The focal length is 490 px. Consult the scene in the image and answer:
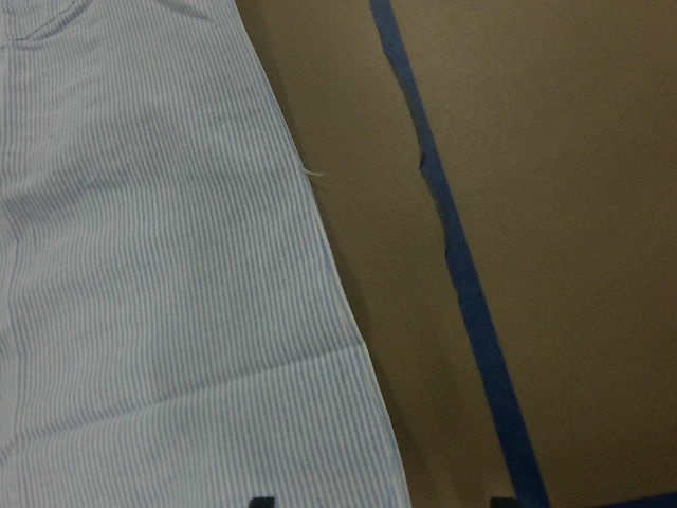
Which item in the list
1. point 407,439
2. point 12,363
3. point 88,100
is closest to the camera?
point 407,439

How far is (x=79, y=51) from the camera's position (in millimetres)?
284

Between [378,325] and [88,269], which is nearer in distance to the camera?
[378,325]

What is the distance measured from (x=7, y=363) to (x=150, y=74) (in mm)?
160

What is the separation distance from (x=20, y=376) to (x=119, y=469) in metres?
0.071

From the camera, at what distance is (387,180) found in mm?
211

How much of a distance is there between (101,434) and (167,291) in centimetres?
6.5

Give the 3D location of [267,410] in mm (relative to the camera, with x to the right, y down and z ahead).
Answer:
(-28, 62, 191)

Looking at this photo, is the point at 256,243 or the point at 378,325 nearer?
the point at 378,325

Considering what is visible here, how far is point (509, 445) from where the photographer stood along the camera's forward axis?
0.556ft

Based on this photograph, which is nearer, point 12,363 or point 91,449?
point 91,449

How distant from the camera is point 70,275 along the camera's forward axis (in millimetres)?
233

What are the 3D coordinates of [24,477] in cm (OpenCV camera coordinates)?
(-13.5, 9.7, 20.9)

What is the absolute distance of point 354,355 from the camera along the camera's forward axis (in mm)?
190

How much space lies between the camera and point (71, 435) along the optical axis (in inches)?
8.24

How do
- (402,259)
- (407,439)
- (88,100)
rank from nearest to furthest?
1. (407,439)
2. (402,259)
3. (88,100)

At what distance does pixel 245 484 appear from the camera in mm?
185

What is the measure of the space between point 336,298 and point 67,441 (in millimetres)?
132

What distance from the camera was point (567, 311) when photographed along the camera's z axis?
0.178 metres

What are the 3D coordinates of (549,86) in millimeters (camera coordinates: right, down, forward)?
(88, -70, 205)

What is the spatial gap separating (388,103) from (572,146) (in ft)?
0.262

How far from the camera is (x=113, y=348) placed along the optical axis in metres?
0.218

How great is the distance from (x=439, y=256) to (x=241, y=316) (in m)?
0.086
